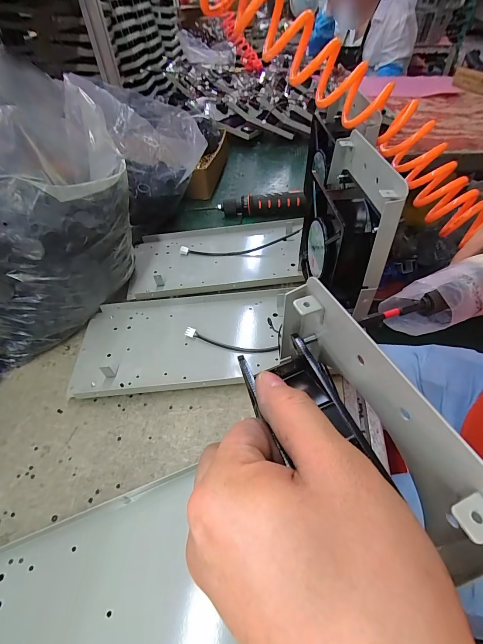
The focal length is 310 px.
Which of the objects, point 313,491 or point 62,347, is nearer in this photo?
point 313,491

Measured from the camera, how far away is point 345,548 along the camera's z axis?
8.7 cm

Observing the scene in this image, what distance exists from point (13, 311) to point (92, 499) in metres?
0.25

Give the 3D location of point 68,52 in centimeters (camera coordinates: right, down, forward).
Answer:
(-49.7, -77.5, 90.2)

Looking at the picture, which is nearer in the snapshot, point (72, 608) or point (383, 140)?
point (72, 608)

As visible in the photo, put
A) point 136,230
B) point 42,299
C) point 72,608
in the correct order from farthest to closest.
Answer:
point 136,230, point 42,299, point 72,608

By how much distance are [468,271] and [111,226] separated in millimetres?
397

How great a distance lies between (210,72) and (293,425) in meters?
1.24

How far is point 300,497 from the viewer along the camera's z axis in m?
0.10

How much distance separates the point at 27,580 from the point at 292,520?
312 millimetres

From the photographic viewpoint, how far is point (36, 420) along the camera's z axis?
1.260 ft

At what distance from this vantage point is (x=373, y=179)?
27.8cm

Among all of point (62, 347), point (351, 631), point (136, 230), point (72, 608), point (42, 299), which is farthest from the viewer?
point (136, 230)

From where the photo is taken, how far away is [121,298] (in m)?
0.52

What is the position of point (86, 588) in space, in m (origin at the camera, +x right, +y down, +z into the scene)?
(-0.130, 0.225, 0.264)

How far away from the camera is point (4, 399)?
15.96 inches

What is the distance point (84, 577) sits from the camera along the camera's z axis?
26.9 centimetres

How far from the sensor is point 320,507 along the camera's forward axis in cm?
9.6

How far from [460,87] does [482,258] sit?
57.79 inches

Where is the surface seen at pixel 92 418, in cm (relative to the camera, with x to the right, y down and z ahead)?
(-18.1, 11.8, 38.1)

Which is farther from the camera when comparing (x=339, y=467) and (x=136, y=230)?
(x=136, y=230)

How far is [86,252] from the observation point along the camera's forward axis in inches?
15.74

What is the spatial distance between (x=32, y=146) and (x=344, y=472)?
38.7 centimetres
